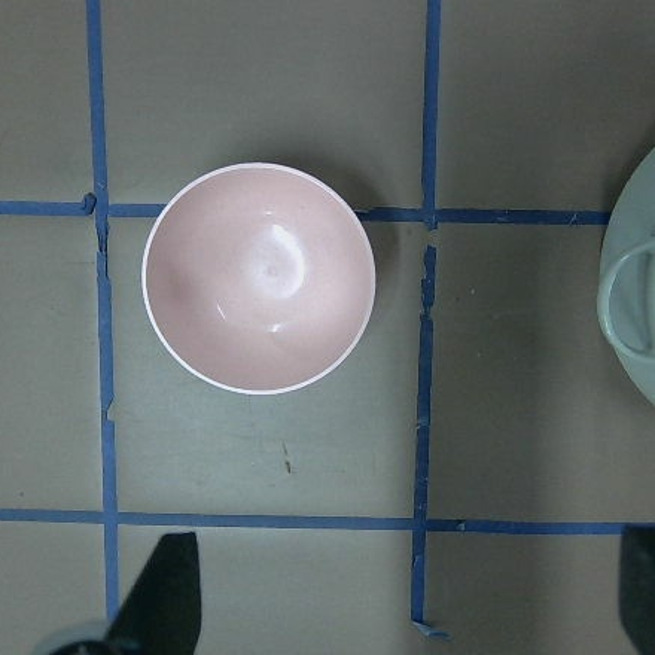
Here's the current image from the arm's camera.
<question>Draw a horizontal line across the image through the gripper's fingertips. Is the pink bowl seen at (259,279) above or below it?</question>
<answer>above</answer>
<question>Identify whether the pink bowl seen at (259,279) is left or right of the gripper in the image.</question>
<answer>left</answer>
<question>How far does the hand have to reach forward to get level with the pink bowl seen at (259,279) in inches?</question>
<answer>around 14 inches</answer>
